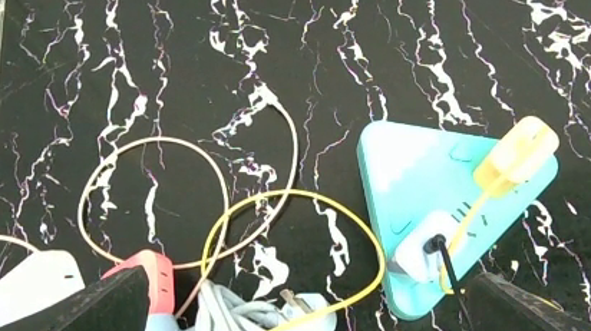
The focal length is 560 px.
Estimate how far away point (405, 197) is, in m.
0.371
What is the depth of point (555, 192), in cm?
40.1
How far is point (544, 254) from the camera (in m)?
0.386
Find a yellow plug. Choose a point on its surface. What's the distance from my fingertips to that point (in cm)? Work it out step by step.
Where the fingertips would meet: pixel (307, 281), depth ≈ 14.9 cm
Yellow plug: pixel (524, 149), depth ≈ 32.9 cm
Forward = object depth − fingertip depth = 32.9 − 14.9 = 18.0 cm
Right of the fingertips ≈ 12.5 cm
Down from the fingertips ≈ -5.4 cm
Distance = √(forward² + right² + down²) = √(18.0² + 12.5² + (-5.4)²) = 22.6 cm
